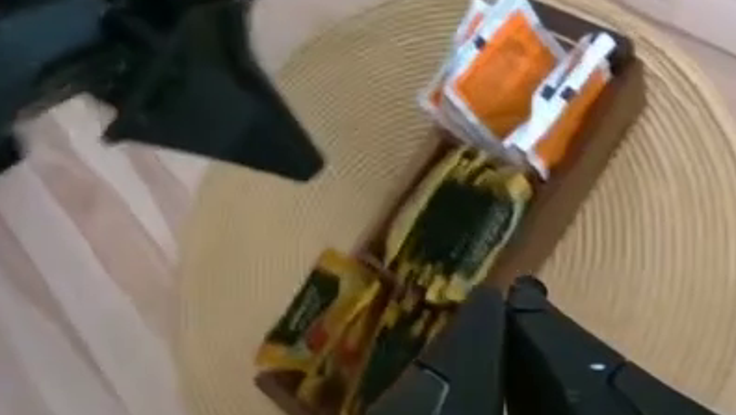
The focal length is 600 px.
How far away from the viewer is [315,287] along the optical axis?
29.6 cm

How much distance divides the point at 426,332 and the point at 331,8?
284mm

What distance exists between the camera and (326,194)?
0.407m

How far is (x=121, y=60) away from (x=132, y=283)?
0.277m

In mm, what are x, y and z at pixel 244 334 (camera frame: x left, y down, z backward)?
(77, 81, -402)

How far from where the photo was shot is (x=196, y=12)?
232 mm

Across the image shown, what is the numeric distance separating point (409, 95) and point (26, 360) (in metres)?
0.347

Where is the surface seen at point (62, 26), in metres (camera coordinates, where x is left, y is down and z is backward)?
(0.088, -0.053, -0.190)

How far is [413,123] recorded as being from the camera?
0.393 m

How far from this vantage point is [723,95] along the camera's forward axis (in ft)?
1.010

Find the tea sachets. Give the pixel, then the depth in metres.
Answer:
(508,60), 0.299 metres

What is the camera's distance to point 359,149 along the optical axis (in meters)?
0.406

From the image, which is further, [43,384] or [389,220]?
[43,384]

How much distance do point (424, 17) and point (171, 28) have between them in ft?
0.752

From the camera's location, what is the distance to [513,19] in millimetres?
297

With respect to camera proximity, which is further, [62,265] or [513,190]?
[62,265]

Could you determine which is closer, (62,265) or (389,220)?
(389,220)

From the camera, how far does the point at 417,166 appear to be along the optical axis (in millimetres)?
326
